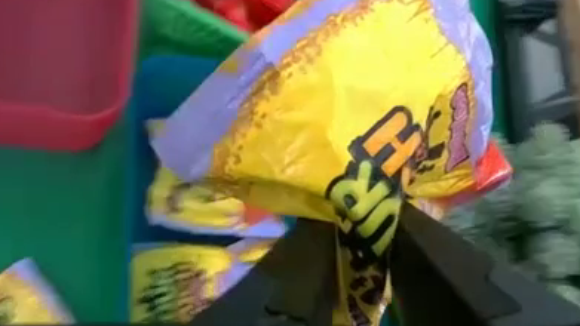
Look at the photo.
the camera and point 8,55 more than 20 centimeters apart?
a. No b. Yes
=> b
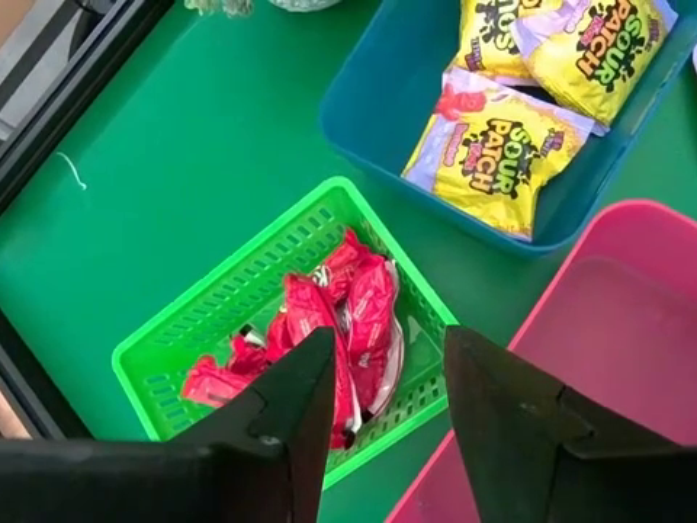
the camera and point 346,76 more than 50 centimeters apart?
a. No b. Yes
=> a
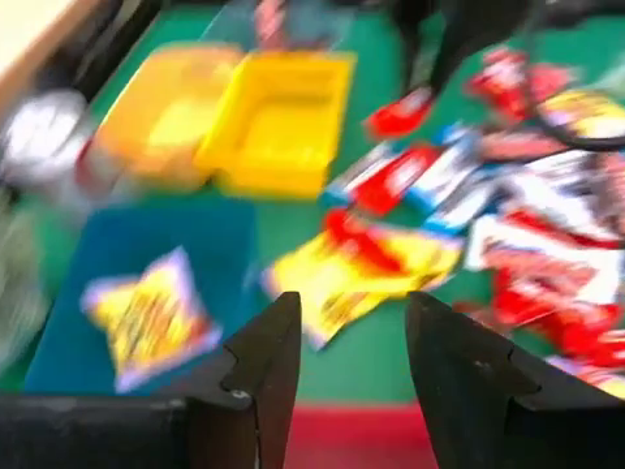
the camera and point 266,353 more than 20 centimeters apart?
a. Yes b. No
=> b
